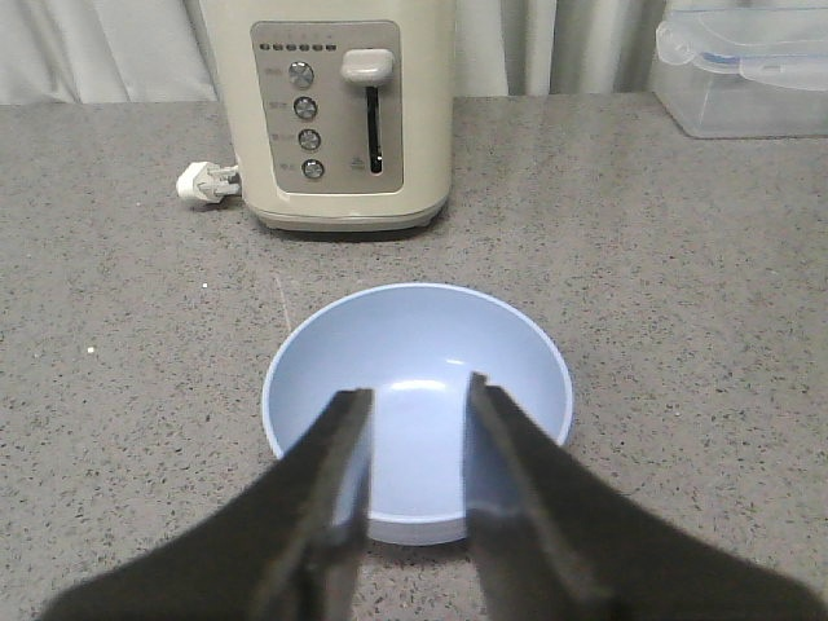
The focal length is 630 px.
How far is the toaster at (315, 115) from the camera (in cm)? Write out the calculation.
True span ≈ 14.0 cm
Edge pixels: (227, 115), (450, 115)
Span in pixels = 450 − 227 = 223 px
Depth = focal length × true span / span in pixels = 630 × 14.0 / 223 = 39.6 cm
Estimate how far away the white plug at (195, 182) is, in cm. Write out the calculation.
True span ≈ 3.7 cm
Edge pixels: (177, 182), (230, 182)
Span in pixels = 230 − 177 = 53 px
Depth = focal length × true span / span in pixels = 630 × 3.7 / 53 = 44.0 cm
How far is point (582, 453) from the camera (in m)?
0.315
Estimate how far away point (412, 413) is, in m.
0.328
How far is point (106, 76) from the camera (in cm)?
62.8
